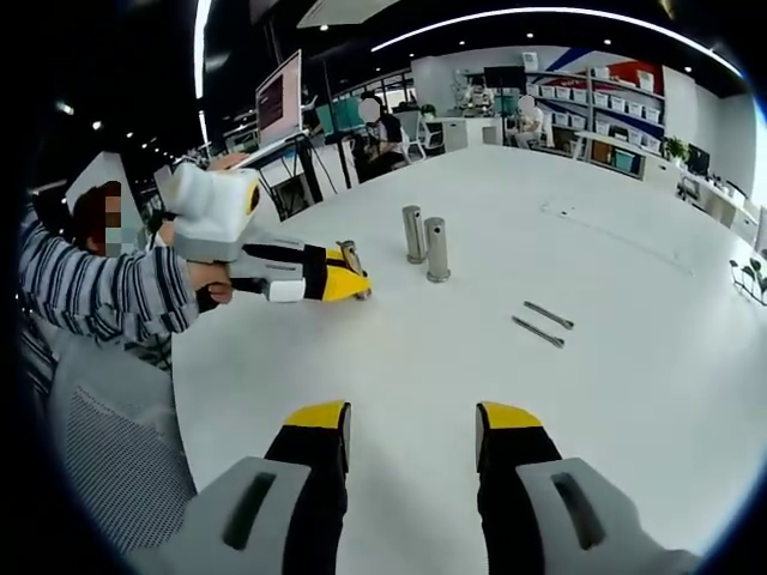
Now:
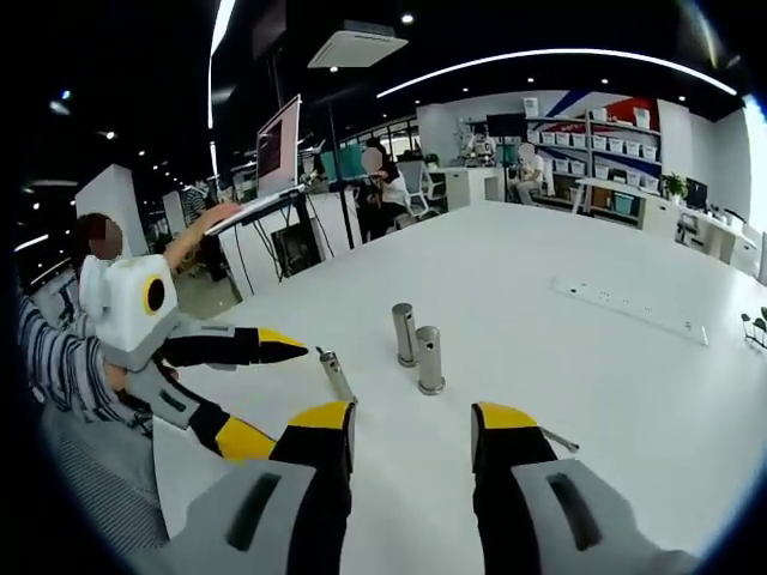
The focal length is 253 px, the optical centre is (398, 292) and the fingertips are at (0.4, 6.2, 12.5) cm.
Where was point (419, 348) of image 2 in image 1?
[427, 243]
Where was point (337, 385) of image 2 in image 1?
[353, 266]
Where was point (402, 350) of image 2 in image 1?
[411, 250]
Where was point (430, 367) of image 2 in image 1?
[437, 251]
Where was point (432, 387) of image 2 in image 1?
[439, 275]
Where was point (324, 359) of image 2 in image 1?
[342, 246]
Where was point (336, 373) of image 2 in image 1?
[353, 256]
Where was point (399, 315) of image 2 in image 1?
[408, 214]
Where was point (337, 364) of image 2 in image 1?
[354, 250]
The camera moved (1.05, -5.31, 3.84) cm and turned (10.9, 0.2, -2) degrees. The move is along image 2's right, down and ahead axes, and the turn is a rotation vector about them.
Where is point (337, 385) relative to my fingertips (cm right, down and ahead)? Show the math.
In image 1: (353, 266)
Lens distortion: too large to triangulate
Depth by eye ≈ 19.7 cm
Right of the camera ≈ -5.1 cm
Down from the camera ≈ 7.7 cm
Offset = (right, down, depth) − fingertips = (-5.1, 7.7, 19.7) − (0.4, 6.2, 12.5) = (-5.5, 1.5, 7.2) cm
Between the fingers? no
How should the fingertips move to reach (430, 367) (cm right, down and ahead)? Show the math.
In image 1: (437, 251)
Lens distortion: small
Without the rotation = (437, 251) rotated by (-10.9, -0.2, 2) degrees = (436, 301)
Parallax in y = 301 − 367 = -66 px
Pixels from centre = 301 − 292 = 9 px
Depth = (focal length × move down − pixels from centre × move ahead) ÷ parallax = (253 × (-5.31) − 9 × 3.84) ÷ (-66) = (-1343.43 − 34.56) ÷ (-66) = -1377.99 ÷ (-66) = 20.9 cm
Right of the camera ≈ 2.7 cm
Down from the camera ≈ 6.3 cm
Offset = (right, down, depth) − fingertips = (2.7, 6.3, 20.9) − (0.4, 6.2, 12.5) = (2.3, 0.1, 8.4) cm
Between the fingers? no
